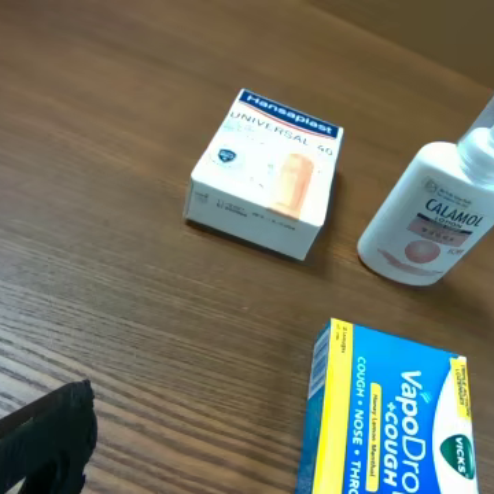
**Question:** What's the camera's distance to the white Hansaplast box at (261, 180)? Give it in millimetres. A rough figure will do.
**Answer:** 263

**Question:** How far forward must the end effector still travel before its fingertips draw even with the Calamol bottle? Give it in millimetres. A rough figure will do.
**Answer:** 156

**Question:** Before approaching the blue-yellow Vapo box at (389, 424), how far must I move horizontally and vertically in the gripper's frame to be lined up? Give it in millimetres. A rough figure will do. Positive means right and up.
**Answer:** 36, -89

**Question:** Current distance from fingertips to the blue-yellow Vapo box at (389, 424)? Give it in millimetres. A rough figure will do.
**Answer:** 123

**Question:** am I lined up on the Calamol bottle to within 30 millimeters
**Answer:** nope

